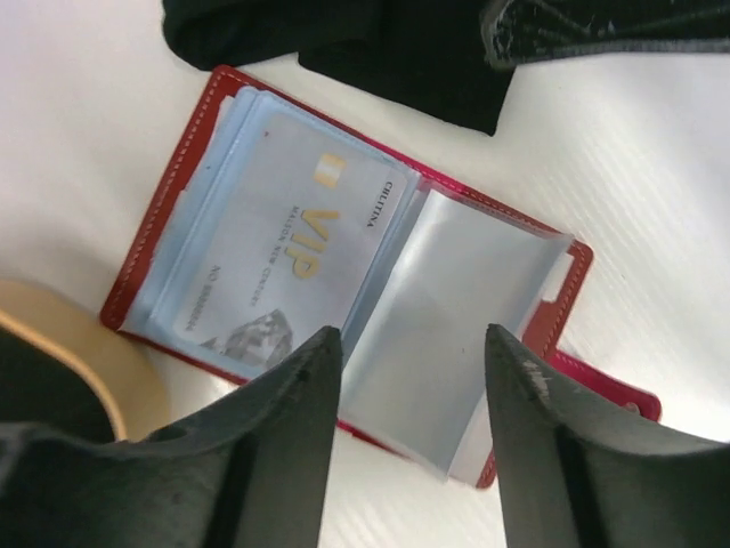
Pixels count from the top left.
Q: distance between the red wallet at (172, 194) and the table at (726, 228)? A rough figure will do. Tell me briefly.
22 cm
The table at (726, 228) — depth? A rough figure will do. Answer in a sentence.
The depth is 19 cm.
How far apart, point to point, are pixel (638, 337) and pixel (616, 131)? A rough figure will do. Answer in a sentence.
My estimate is 8 cm.
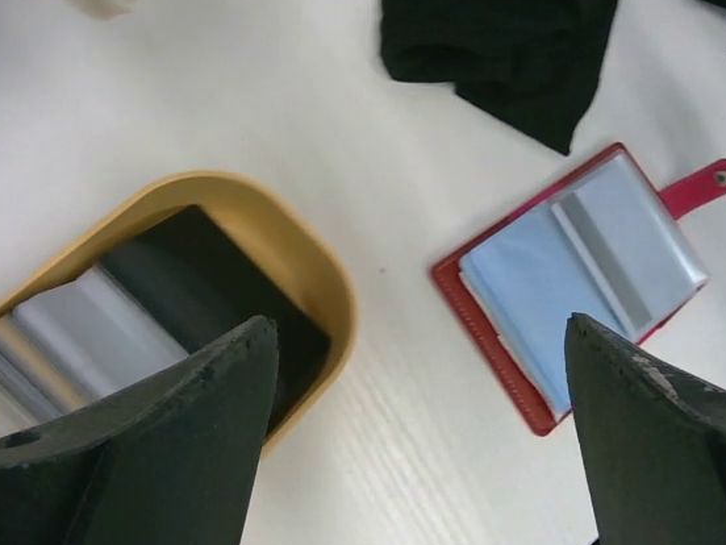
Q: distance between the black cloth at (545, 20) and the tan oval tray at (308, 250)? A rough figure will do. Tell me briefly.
20 cm
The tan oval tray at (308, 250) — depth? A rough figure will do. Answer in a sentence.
The depth is 24 cm.
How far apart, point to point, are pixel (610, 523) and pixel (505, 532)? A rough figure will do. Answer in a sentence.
My estimate is 18 cm.
